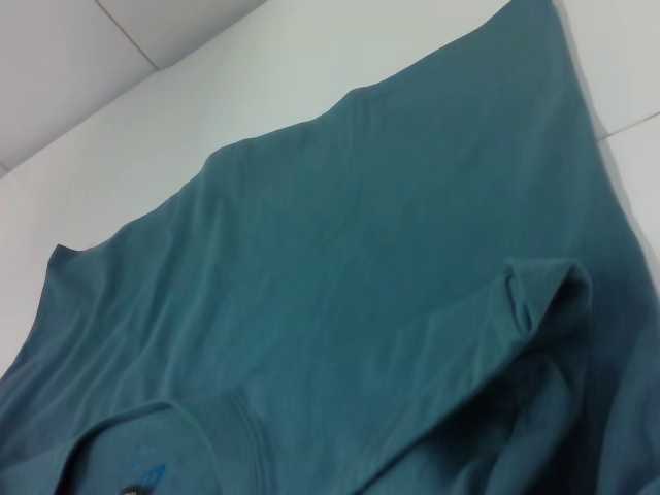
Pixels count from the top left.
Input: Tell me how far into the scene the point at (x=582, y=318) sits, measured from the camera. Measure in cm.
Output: 27 centimetres
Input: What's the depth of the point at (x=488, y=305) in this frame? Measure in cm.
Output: 30 centimetres
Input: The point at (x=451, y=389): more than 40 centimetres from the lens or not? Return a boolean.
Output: false
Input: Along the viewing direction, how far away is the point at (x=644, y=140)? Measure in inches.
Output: 12 inches
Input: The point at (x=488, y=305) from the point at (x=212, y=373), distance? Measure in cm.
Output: 19 centimetres
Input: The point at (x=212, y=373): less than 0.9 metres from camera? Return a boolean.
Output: true
